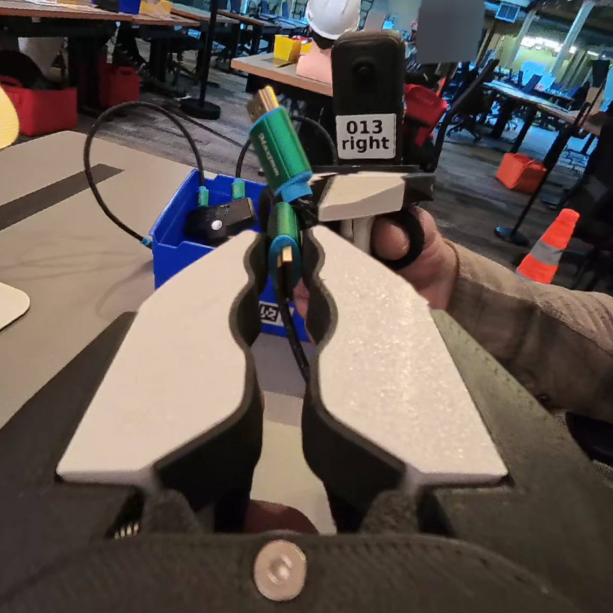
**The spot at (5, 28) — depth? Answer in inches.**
75.2

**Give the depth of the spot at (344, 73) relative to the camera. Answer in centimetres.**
26.3

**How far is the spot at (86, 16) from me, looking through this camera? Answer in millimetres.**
2204

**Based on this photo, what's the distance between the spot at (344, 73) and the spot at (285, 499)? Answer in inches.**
12.3

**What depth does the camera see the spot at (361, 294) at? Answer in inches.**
3.9

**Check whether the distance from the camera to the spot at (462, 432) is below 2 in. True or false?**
false

